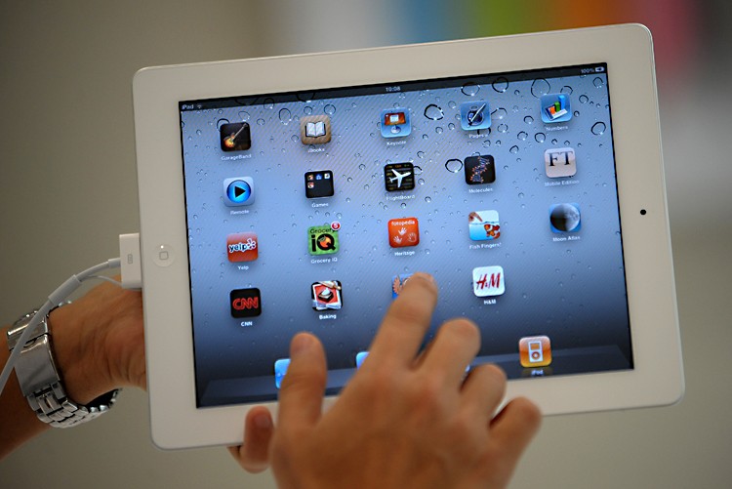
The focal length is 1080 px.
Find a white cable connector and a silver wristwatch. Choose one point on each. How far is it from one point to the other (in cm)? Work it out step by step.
White cable connector: pixel (130, 261), depth ≈ 50.1 cm
Silver wristwatch: pixel (49, 380), depth ≈ 53.9 cm
Difference in the image plane ≈ 7.7 cm
Depth difference = 53.9 − 50.1 = 3.8 cm
Total distance = √(difference in the image plane² + depth difference²) = √(7.7² + 3.8²) = 8.6 cm
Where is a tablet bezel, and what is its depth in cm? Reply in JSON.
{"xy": [406, 67], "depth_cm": 49.1}
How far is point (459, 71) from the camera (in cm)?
48.8
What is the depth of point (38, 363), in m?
0.539
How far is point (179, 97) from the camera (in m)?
0.497
